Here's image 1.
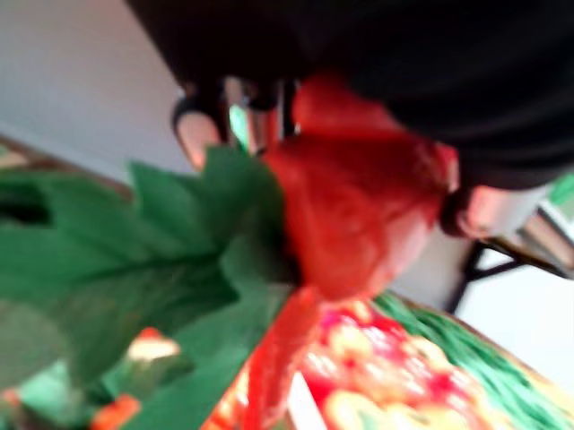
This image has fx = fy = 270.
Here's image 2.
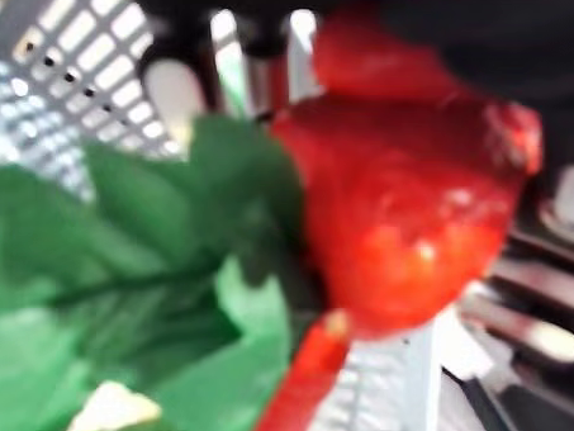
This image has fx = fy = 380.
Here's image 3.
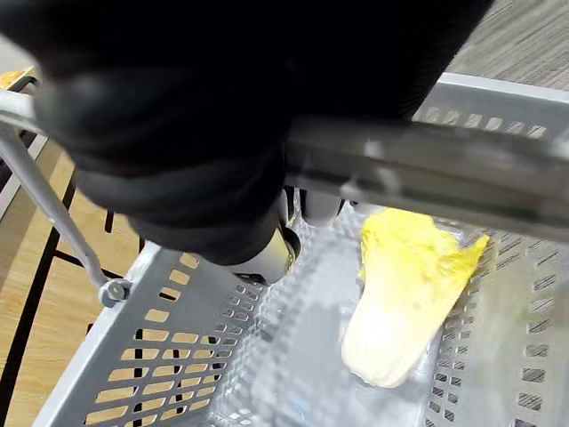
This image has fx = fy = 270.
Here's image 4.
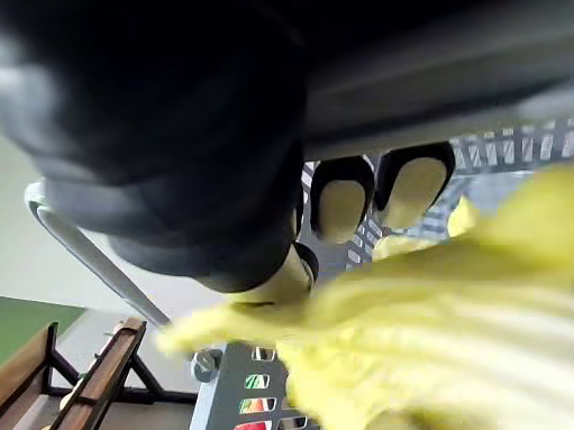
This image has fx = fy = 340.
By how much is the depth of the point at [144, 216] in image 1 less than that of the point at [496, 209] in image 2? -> 0.037 m
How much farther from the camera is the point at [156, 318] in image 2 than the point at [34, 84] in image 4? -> 0.039 m
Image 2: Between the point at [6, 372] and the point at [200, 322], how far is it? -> 0.035 m
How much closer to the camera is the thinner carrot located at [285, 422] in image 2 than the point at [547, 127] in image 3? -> 0.047 m
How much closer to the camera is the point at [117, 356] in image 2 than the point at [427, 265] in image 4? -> 0.037 m
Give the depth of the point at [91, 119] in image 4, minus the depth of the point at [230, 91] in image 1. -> -0.050 m
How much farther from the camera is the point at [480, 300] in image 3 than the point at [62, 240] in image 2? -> 0.142 m
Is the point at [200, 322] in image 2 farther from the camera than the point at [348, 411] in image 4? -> no
